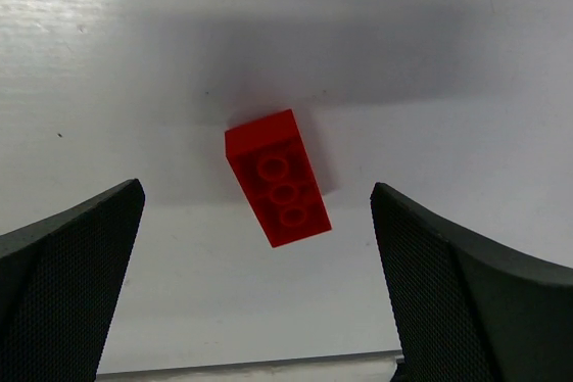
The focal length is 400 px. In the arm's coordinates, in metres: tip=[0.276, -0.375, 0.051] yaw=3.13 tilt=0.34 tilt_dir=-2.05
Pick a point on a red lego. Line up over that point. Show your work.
Red lego: pixel (278, 178)
Spot straight below the gripper: (249, 155)
Error right in the picture ≈ 0.012 m
Error up in the picture ≈ -0.013 m
Picture right, in the arm's axes = (cos(yaw), sin(yaw)) = (cos(3.13), sin(3.13)) = (-1.000, 0.012)
Picture up, in the arm's axes = (-sin(yaw), cos(yaw)) = (-0.012, -1.000)
Move = error right × picture right + error up × picture up = 0.012 × (-1.000, 0.012) + (-0.013) × (-0.012, -1.000) = (-0.012, 0.013) m
New position = tip + move = (0.276, -0.375) + (-0.012, 0.013) = (0.264, -0.362) m
Distance to move = √((-0.012)² + 0.013²) = 0.018 m
Lined up already (within 0.02 m)? 0.018 < 0.02, so yes
